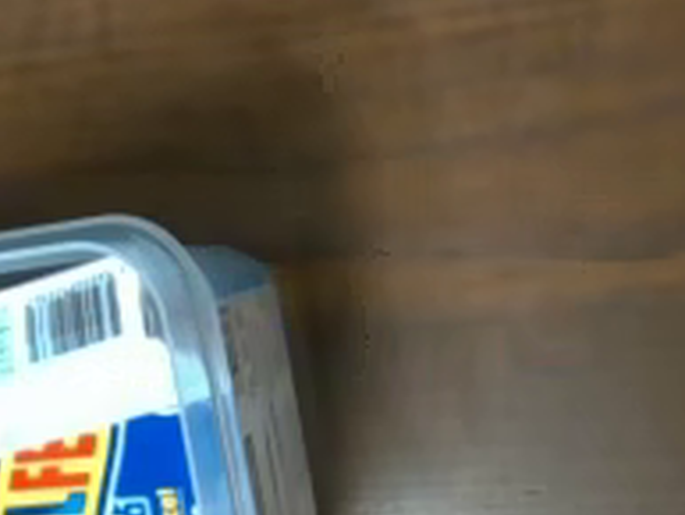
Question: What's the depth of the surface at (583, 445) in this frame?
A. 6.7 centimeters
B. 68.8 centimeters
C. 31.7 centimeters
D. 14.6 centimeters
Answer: C

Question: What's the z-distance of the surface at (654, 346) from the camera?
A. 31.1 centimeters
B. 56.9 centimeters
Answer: A

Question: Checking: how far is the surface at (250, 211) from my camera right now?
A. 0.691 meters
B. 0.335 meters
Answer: B

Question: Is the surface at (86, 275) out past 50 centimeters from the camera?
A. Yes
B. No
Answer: B

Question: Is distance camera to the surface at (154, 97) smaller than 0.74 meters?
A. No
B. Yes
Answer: B

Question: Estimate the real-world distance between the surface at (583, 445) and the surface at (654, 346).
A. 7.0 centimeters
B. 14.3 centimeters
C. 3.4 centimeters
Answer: C

